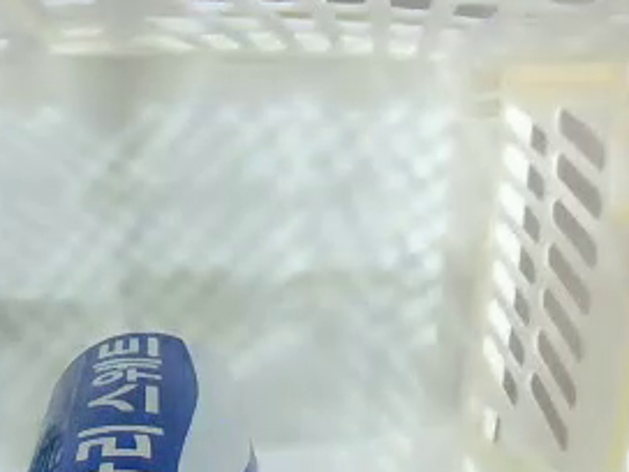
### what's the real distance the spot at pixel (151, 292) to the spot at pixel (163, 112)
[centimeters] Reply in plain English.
The distance separating the spot at pixel (151, 292) and the spot at pixel (163, 112) is roughly 5.2cm.

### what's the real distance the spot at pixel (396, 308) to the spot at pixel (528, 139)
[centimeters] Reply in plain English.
The distance separating the spot at pixel (396, 308) and the spot at pixel (528, 139) is roughly 6.6cm.

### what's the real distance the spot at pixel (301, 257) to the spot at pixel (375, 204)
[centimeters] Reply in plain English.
The distance separating the spot at pixel (301, 257) and the spot at pixel (375, 204) is roughly 2.7cm.

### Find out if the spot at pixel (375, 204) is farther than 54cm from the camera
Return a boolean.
False

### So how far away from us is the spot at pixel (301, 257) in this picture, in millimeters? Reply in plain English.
The camera is separated from the spot at pixel (301, 257) by 247mm.

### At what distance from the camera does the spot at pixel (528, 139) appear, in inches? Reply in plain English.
Along the camera's viewing axis, the spot at pixel (528, 139) is 8.9in out.

